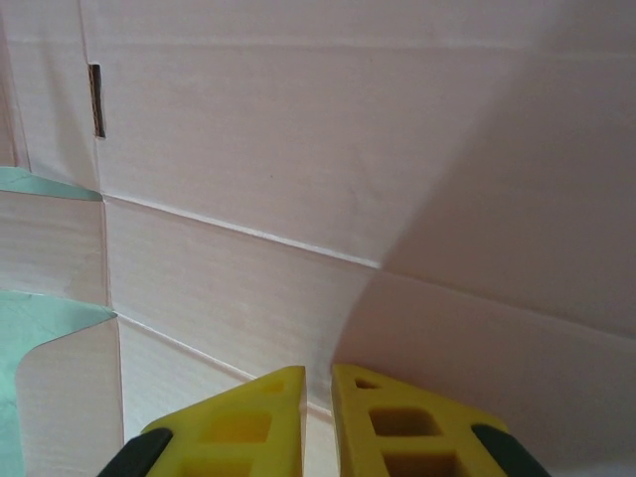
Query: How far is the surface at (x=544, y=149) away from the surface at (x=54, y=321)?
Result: about 6.8 inches
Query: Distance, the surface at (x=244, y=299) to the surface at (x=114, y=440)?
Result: about 3.9 inches
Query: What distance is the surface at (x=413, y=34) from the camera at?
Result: about 2.7 inches
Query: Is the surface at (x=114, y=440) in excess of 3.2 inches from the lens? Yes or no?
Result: yes
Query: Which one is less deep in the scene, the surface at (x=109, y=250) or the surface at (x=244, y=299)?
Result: the surface at (x=244, y=299)
